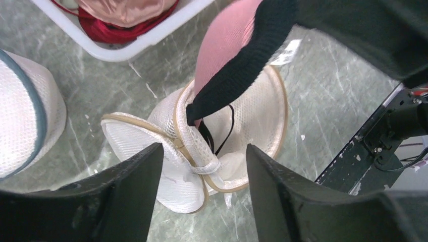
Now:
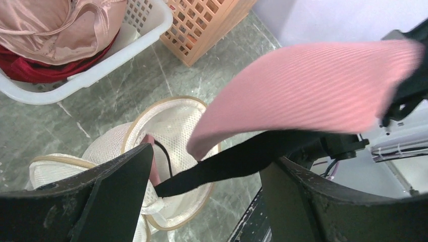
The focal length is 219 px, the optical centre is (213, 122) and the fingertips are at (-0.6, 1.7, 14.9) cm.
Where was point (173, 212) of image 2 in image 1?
[231, 173]
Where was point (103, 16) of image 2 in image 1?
out of view
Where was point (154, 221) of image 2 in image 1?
[212, 181]
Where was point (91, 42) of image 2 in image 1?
[157, 0]
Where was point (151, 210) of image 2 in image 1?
[208, 170]
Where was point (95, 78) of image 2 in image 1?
[161, 35]
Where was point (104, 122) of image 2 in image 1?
[170, 83]
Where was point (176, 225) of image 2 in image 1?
[234, 188]
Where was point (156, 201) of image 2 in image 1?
[212, 161]
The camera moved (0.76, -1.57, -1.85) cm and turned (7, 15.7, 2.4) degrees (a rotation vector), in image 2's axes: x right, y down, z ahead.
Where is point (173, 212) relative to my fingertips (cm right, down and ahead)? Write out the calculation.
Match in image 1: (231, 173)
Lens distortion: small
Without the rotation = (231, 173) rotated by (-7, -15.7, -2.4) degrees = (173, 204)
Parallax in y = 204 − 212 = -8 px, too small to triangulate
Depth ≈ 25.7 cm
Right of the camera = (x − centre x) × depth / focal length = (173 − 213) × 25.7 / 219 = -4.7 cm
Down from the camera = (y − centre y) × depth / focal length = (212 − 122) × 25.7 / 219 = 10.6 cm
Offset = (right, down, depth) − fingertips = (-4.7, 10.6, 25.7) − (-0.6, 1.7, 14.9) = (-4.1, 8.9, 10.8) cm
Between the fingers? no
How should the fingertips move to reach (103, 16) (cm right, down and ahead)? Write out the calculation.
Match in image 1: out of view, so can't triangulate
Depth ≈ 29.6 cm
Right of the camera ≈ -15.1 cm
Down from the camera ≈ -14.5 cm
Offset = (right, down, depth) − fingertips = (-15.1, -14.5, 29.6) − (-0.6, 1.7, 14.9) = (-14.5, -16.2, 14.7) cm
Between the fingers? no
